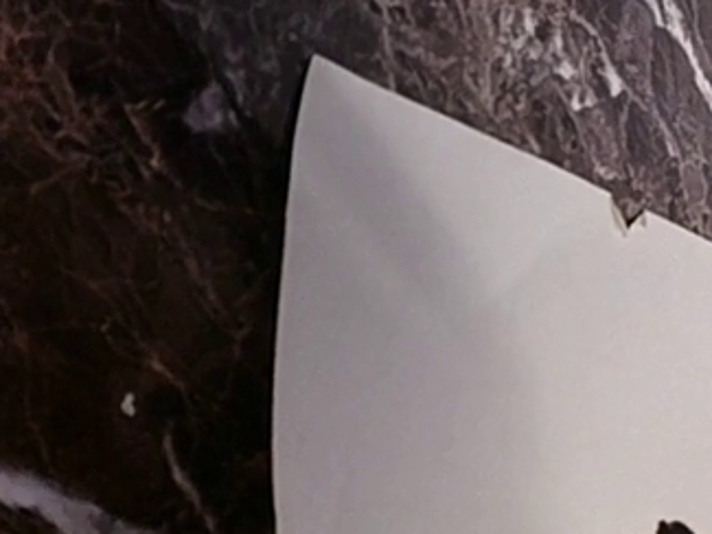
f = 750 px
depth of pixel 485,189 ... 0.14 metres
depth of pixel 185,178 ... 0.10 metres
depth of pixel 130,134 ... 0.10 metres
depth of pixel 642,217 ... 0.18 metres
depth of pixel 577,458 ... 0.16 metres
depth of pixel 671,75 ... 0.19 metres
